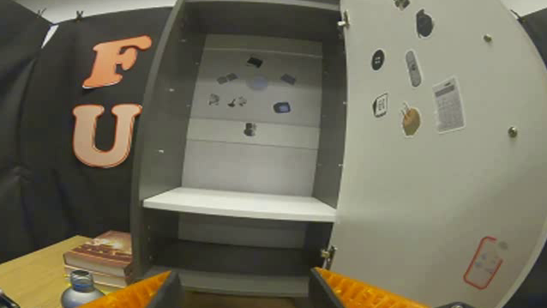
Q: Point (105, 131) or point (121, 237): which one is nearer the camera?
A: point (121, 237)
Q: is point (369, 233) nearer to camera compared to point (124, 249)
Yes or no?
A: yes
Q: Compared with point (430, 166), is point (92, 67) closer to the camera? Yes or no?
A: no
Q: what depth is point (183, 91) at
(in cm)
A: 68.2
Q: How far from point (121, 237) is point (92, 67)? (in cm)
A: 81.2
